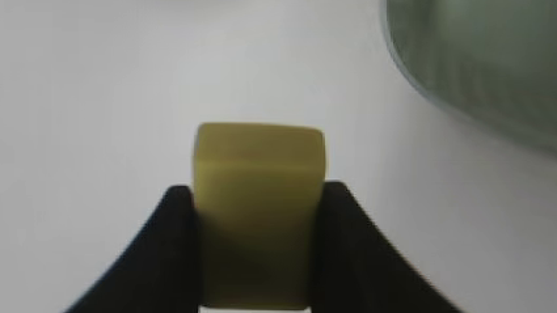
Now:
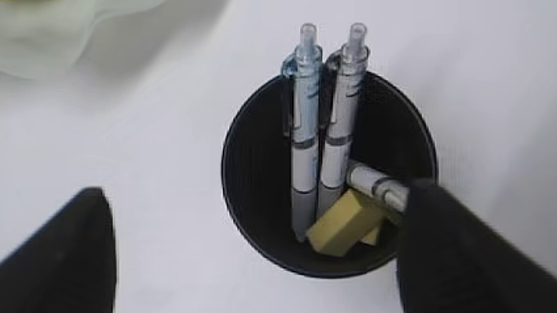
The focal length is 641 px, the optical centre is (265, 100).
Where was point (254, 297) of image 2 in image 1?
[119, 53]
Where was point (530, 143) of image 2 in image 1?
out of view
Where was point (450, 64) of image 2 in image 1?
out of view
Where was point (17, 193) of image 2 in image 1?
out of view
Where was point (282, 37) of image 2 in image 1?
out of view
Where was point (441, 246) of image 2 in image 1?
on the gripper
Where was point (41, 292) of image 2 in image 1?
on the gripper
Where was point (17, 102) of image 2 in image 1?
out of view
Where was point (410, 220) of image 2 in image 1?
on the gripper
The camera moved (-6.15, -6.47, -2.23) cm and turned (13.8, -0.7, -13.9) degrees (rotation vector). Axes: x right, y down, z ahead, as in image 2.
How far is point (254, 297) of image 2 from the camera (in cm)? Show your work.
Same point in image 1: (119, 53)
Lens distortion: small
Without the rotation = (119, 53) rotated by (-13.8, 0.7, 13.9) degrees = (123, 174)
Shift in x = 123 − 254 = -131 px
Pixels from centre = 123 − 265 = -142 px
Depth = (focal length × move right − pixels from centre × move ahead) / shift = (641 × (-6.15) − (-142) × (-2.23)) / (-131) = (-3942.15 − 316.66) / (-131) = -4258.81 / (-131) = 32.5 cm
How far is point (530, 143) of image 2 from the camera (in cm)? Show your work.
Same point in image 1: out of view, so can't triangulate
Depth by eye ≈ 31.3 cm
